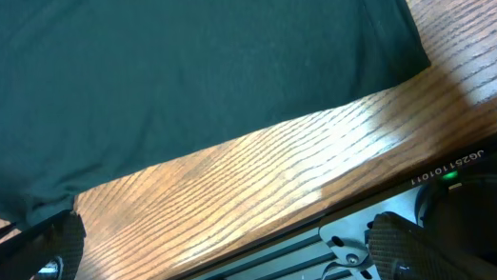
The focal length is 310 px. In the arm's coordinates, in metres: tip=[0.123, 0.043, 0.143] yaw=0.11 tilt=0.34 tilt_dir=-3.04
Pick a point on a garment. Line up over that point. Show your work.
Garment: at (118, 53)
Where the gripper would land: (297, 80)
Error right in the picture ~ -0.160 m
Error up in the picture ~ 0.005 m
Picture right, in the arm's axes = (cos(yaw), sin(yaw)) = (cos(0.11), sin(0.11)) = (0.994, 0.110)
Picture up, in the arm's axes = (-sin(yaw), cos(yaw)) = (-0.110, 0.994)
Move = error right * picture right + error up * picture up = -0.160 * (0.994, 0.110) + 0.005 * (-0.110, 0.994) = (-0.160, -0.013) m
Target = tip + move = (0.123, 0.043) + (-0.160, -0.013) = (-0.037, 0.030) m
Distance to move = sqrt((-0.160)**2 + (-0.013)**2) = 0.161 m
Lined up before the move (within 0.02 m)? 0.161 >= 0.02, so no
